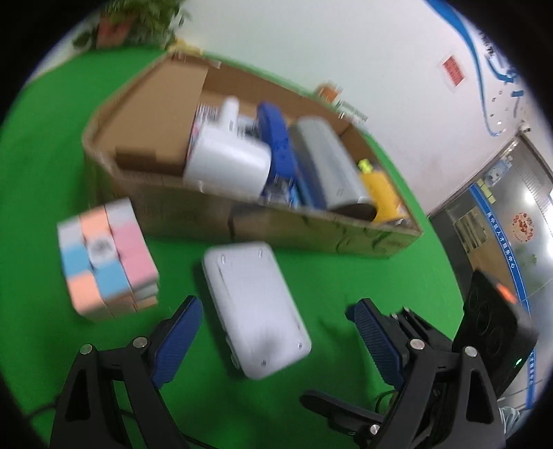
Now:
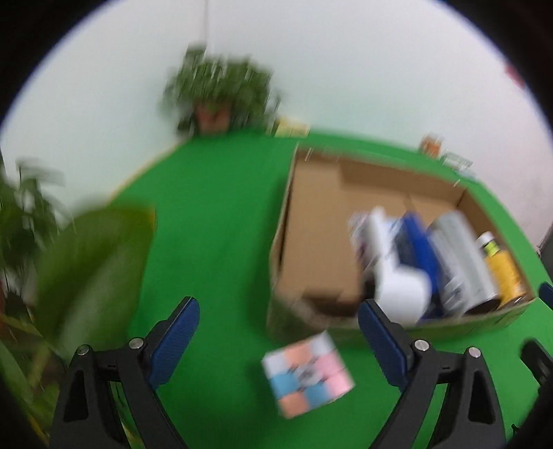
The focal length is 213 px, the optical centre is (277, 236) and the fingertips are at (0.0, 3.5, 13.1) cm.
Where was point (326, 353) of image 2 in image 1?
[127, 223]
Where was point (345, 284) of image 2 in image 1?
[167, 146]
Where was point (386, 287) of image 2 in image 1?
[208, 140]
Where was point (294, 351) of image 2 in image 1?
[91, 215]
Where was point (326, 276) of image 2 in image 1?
[148, 138]
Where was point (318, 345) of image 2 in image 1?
[120, 210]
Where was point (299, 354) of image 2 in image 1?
[95, 218]
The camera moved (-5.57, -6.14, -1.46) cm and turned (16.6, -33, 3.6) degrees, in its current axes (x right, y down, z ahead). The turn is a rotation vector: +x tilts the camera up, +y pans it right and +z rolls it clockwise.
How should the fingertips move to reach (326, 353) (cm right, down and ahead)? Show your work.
In image 1: (127, 223)
Lens distortion: too large to triangulate
Depth ≈ 14.2 cm
Right of the camera ≈ 3.7 cm
Down from the camera ≈ 9.0 cm
Offset = (right, down, depth) − fingertips = (3.7, 9.0, 14.2) − (0.0, 3.5, 13.1) = (3.7, 5.5, 1.1) cm
Is that point where the fingertips would close? no
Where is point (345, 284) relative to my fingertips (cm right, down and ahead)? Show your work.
In image 1: (167, 146)
Lens distortion: too large to triangulate
Depth ≈ 18.1 cm
Right of the camera ≈ 6.1 cm
Down from the camera ≈ 4.3 cm
Offset = (right, down, depth) − fingertips = (6.1, 4.3, 18.1) − (0.0, 3.5, 13.1) = (6.1, 0.8, 5.0) cm
Is that point where the fingertips would close? no
